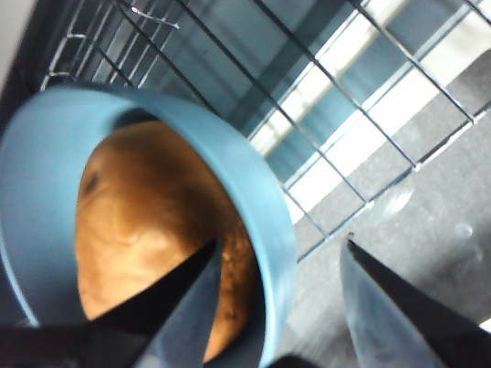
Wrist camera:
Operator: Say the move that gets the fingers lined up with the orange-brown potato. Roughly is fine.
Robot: 40 millimeters to the left; 17 millimeters up
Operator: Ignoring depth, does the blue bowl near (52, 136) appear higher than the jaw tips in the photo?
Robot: yes
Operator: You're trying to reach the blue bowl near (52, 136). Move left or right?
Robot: left
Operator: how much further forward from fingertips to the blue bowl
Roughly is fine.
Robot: 28 millimeters
